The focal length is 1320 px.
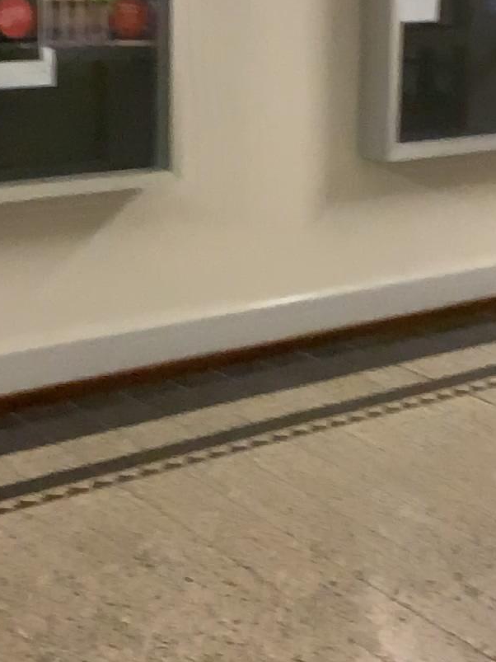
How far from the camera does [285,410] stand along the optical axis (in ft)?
14.5

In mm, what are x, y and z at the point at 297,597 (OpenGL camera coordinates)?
(117, -625, -3219)

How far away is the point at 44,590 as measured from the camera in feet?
10.6

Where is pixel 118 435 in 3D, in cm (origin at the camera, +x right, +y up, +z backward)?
(-41, -33, -420)

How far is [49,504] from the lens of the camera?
3708 mm

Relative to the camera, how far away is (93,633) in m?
3.04

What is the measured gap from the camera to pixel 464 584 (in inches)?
129

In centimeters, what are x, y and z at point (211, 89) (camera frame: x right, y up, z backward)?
(-13, 86, -465)

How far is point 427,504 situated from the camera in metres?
3.74

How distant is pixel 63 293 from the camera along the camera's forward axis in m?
4.50

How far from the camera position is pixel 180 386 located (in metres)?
4.64

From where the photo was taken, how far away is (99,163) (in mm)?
4364
